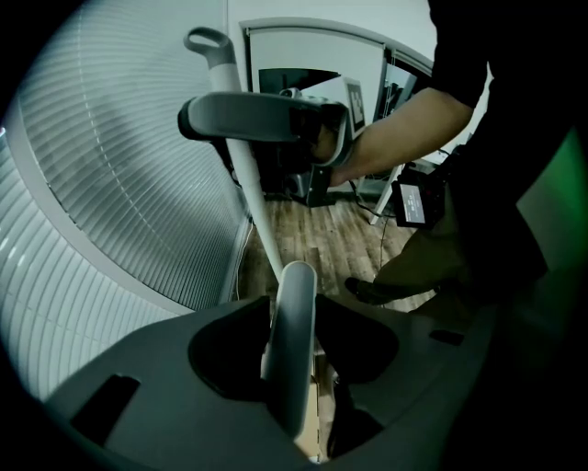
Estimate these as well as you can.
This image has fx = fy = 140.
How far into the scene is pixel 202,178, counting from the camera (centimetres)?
about 56.5 cm

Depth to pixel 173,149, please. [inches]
about 14.0 in

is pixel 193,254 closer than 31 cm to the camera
no

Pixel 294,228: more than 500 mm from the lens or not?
yes

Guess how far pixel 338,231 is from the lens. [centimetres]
about 118.7 cm

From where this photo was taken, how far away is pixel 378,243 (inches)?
about 43.3 in

